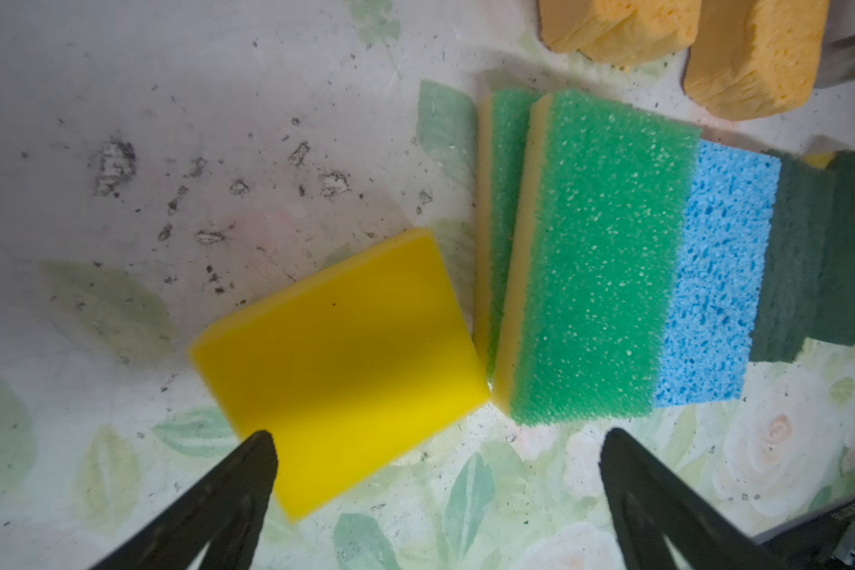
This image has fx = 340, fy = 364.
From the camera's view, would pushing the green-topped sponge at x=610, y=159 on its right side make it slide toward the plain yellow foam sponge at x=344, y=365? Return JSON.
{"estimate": "yes"}
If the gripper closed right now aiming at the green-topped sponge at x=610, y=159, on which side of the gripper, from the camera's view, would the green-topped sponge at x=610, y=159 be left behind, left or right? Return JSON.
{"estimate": "right"}
